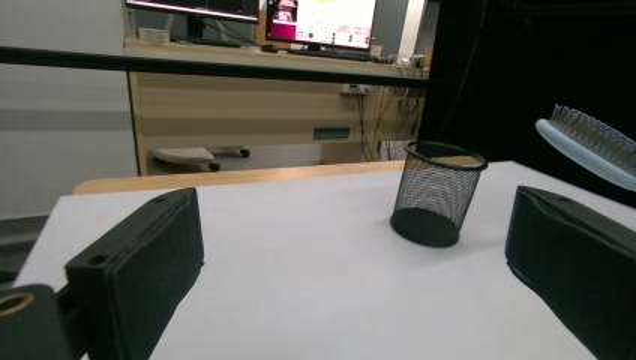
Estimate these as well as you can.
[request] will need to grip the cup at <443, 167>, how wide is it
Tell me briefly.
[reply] Looks like 76 mm.
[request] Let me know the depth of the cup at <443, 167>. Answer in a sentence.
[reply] The cup at <443, 167> sits about 326 mm away.
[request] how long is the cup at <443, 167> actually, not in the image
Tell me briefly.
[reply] around 125 mm
